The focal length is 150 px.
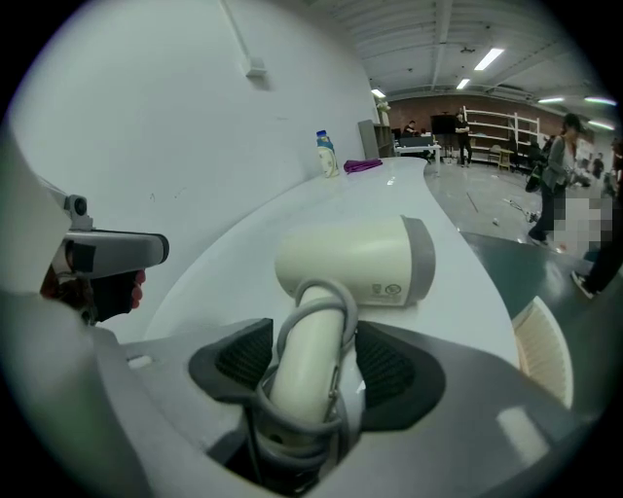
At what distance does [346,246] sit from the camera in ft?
0.314

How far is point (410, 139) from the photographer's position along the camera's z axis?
282.1 cm

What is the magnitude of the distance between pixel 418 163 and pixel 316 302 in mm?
679

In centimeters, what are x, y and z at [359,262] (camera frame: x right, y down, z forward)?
(2.9, 0.9, 9.1)

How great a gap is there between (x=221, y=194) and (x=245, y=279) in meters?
0.375

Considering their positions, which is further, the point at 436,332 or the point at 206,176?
the point at 206,176

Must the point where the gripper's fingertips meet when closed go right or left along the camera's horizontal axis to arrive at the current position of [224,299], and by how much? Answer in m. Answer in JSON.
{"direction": "left", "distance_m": 0.130}

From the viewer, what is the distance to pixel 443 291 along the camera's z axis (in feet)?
0.366

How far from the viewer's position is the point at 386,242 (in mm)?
87

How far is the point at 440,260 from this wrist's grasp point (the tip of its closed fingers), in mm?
161

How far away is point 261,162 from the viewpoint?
52.1 cm

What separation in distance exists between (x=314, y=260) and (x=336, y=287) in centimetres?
2.4

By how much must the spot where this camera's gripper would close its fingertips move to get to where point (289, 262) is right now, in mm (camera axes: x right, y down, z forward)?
(-11, -42, 2)

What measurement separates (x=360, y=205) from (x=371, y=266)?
24.5 cm

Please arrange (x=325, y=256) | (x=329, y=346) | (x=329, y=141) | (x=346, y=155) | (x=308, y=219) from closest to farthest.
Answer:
(x=329, y=346) < (x=325, y=256) < (x=308, y=219) < (x=329, y=141) < (x=346, y=155)

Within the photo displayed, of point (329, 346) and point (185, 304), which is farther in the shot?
point (185, 304)

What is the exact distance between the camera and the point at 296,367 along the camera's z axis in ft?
0.226

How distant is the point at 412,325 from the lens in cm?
10.2

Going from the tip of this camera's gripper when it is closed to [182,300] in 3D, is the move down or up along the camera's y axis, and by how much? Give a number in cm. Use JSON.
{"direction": "down", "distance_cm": 5.3}

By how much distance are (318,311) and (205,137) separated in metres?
0.591

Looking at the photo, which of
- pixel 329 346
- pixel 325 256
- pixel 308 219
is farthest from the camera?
pixel 308 219

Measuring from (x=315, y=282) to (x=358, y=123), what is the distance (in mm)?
1598

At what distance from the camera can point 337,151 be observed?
35.54 inches

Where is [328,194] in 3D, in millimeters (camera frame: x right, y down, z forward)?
(45, -161, 421)

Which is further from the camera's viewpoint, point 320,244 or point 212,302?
point 212,302

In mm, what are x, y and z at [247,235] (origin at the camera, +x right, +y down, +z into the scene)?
(-169, -31, 358)

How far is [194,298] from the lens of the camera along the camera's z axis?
0.223 metres
